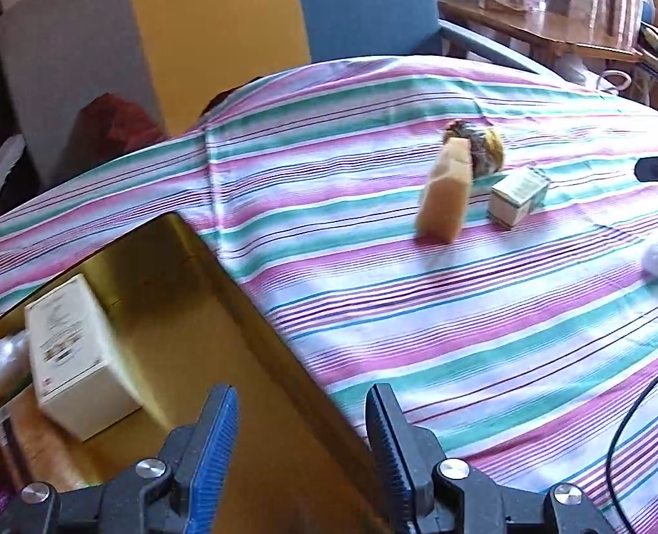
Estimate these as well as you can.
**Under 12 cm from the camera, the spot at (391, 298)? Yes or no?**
No

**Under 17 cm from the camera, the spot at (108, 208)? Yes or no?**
No

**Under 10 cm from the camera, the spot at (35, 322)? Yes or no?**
No

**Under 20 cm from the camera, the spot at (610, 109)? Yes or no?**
No

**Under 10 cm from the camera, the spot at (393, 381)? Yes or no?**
No

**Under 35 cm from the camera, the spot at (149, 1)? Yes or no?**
No

